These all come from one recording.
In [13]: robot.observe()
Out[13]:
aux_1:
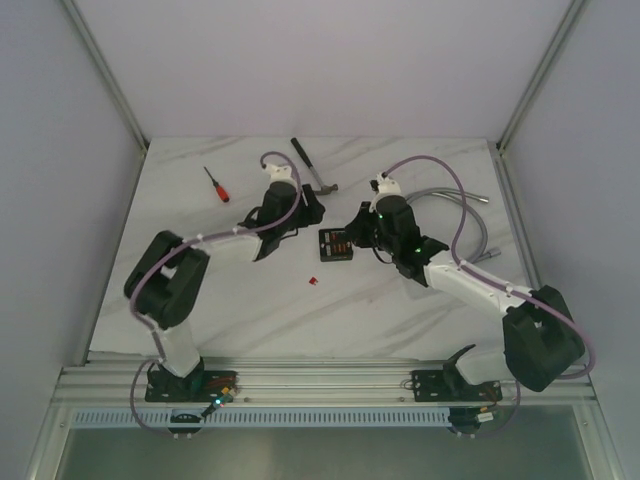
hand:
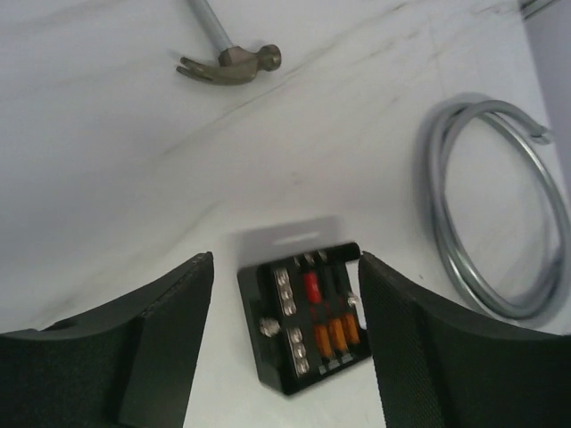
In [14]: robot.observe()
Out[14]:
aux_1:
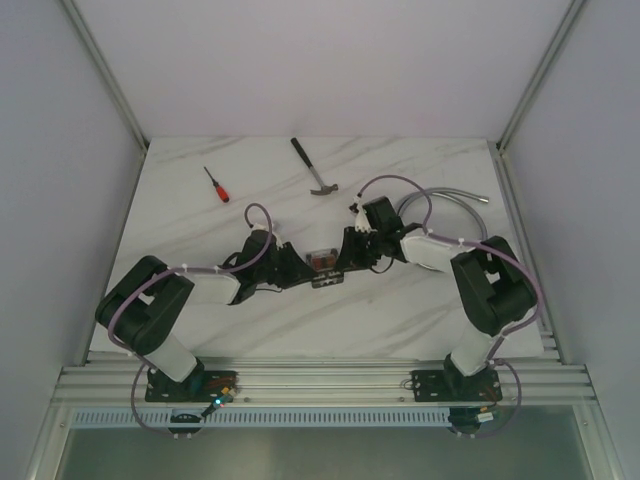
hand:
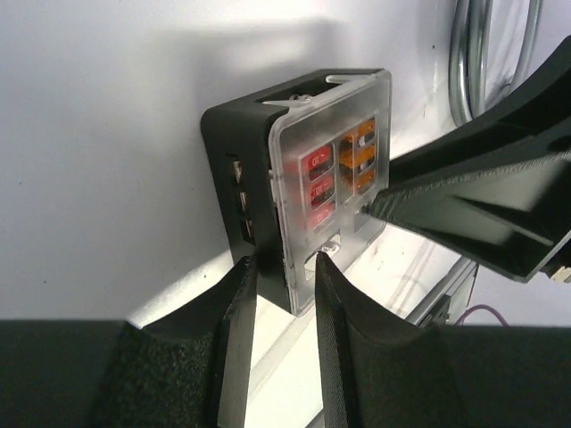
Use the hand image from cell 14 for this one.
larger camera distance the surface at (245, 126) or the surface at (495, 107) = surface at (495, 107)
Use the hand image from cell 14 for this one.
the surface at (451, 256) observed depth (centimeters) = 52.0
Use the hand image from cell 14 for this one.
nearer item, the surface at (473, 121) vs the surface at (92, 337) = surface at (92, 337)
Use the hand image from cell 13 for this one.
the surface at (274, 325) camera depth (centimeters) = 22.7
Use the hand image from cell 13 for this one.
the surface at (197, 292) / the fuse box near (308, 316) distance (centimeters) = 12.5
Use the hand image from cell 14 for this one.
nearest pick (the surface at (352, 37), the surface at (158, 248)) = surface at (158, 248)
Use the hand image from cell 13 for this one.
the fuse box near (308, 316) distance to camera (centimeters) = 23.8
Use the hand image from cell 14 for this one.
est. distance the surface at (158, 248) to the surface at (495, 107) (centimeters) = 17.7
